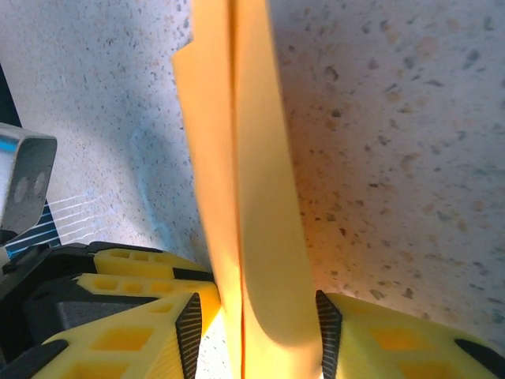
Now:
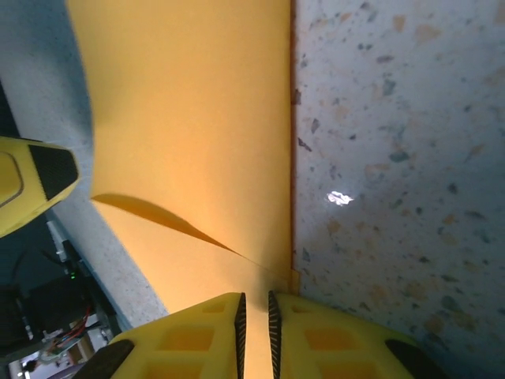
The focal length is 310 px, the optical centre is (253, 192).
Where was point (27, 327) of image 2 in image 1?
out of view
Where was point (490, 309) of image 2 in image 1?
out of view
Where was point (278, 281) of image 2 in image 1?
moved
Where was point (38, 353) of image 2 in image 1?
out of view
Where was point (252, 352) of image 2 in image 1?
out of view
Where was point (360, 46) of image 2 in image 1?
[473, 285]
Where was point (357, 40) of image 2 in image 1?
[470, 280]
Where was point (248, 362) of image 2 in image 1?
out of view
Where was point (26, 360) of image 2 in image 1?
out of view
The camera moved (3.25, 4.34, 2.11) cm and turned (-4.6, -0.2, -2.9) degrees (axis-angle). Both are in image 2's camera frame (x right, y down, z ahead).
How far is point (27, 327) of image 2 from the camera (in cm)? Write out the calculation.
Same point in image 1: out of view, so can't triangulate
Depth by eye ≈ 35.9 cm
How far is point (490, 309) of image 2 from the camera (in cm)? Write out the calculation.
Same point in image 1: out of view, so can't triangulate
Depth by eye ≈ 5.0 cm
